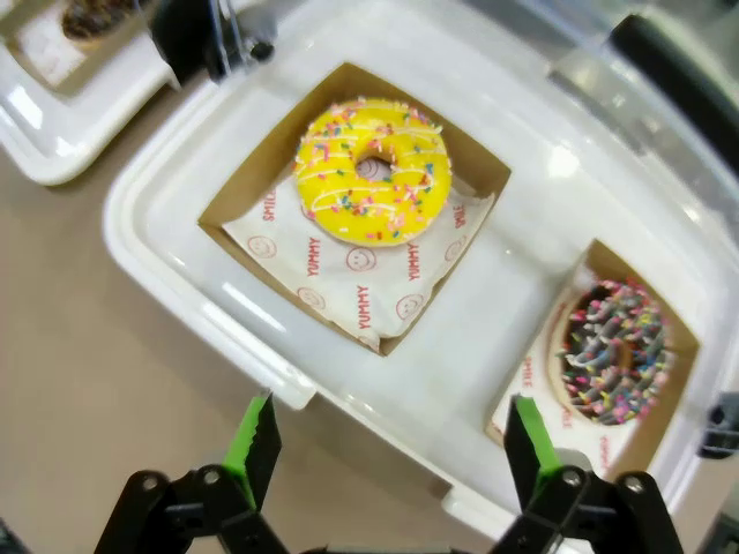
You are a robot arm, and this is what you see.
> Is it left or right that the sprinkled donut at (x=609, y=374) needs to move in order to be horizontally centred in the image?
left
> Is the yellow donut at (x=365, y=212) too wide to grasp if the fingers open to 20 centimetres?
no
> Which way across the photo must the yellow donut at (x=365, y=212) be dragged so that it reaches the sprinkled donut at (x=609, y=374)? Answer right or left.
right
